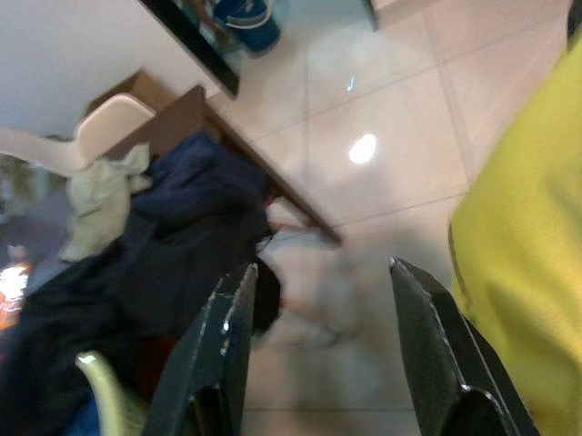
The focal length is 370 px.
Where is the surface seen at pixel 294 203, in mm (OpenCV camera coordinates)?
(0, -38, 952)

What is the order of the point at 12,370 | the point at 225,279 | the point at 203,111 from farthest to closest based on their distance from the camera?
the point at 203,111, the point at 12,370, the point at 225,279

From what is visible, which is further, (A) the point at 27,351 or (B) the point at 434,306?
(A) the point at 27,351

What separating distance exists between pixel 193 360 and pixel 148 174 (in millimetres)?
612

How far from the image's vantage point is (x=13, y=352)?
15.42 inches

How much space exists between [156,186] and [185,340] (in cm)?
53.8

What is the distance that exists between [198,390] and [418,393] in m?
0.053

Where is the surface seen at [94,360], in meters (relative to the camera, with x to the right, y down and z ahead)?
(-0.206, 0.146, 0.374)

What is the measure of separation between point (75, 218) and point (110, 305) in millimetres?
216

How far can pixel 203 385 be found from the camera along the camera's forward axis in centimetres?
6.6

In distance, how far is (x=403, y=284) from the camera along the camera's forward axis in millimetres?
102

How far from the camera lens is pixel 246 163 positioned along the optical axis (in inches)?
27.40

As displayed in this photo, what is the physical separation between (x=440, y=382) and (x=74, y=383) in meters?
0.431

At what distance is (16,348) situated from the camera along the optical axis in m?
0.392

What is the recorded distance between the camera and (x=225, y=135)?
781 mm

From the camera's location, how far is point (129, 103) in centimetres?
83.4

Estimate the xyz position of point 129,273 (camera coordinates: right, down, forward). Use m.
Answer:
(-0.204, 0.070, 0.453)

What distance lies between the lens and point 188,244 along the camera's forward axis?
1.565 feet

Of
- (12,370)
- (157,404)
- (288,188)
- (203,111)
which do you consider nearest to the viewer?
(157,404)

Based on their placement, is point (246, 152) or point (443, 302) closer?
point (443, 302)

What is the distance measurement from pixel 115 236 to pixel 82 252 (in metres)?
0.087

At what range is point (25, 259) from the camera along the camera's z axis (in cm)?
78.0

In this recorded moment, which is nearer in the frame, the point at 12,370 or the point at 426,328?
the point at 426,328
